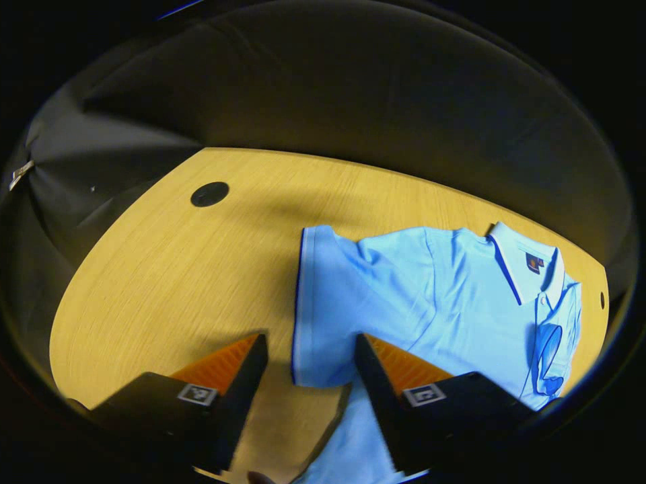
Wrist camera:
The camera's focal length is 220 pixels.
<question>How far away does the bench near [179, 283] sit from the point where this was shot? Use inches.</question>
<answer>6.6 inches</answer>
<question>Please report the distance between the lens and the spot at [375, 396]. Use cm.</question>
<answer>7.9 centimetres</answer>
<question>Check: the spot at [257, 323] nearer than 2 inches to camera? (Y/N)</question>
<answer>N</answer>
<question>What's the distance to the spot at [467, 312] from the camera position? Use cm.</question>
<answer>16.1 centimetres</answer>
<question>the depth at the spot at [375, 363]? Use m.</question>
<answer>0.101 metres</answer>
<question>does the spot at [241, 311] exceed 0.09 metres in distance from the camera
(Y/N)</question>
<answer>Y</answer>
